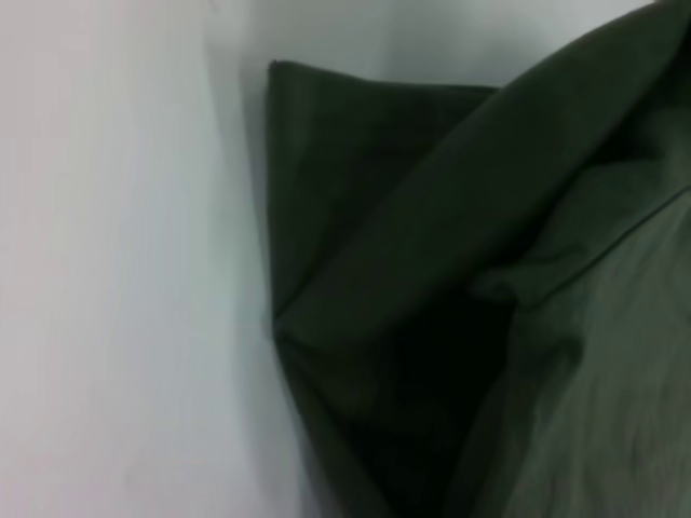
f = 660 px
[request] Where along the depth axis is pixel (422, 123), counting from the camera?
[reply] 19.6 cm
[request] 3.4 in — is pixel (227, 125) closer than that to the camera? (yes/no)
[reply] no
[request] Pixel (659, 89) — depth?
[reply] 15.7 cm
